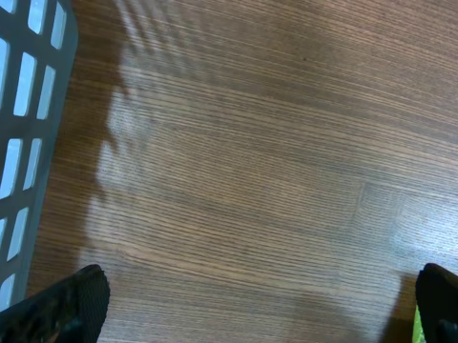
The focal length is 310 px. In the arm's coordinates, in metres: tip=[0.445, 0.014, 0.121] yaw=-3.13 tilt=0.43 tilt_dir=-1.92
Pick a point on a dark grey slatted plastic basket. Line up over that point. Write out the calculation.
Dark grey slatted plastic basket: at (16, 32)
Where the gripper would land: (233, 208)
Gap right in the image ≈ -0.098 m
Gap up in the image ≈ 0.090 m
Image right, in the arm's axes = (cos(yaw), sin(yaw)) = (cos(-3.13), sin(-3.13)) = (-1.000, -0.012)
Image up, in the arm's axes = (-sin(yaw), cos(yaw)) = (0.012, -1.000)
Move = gap right × image right + gap up × image up = -0.098 × (-1.000, -0.012) + 0.090 × (0.012, -1.000) = (0.099, -0.089) m
Goal = tip + move = (0.445, 0.014) + (0.099, -0.089) = (0.544, -0.075) m
Length of the move = √(0.099² + (-0.089)²) = 0.133 m
Lined up already (within 0.02 m)? 0.133 ≥ 0.02, so no
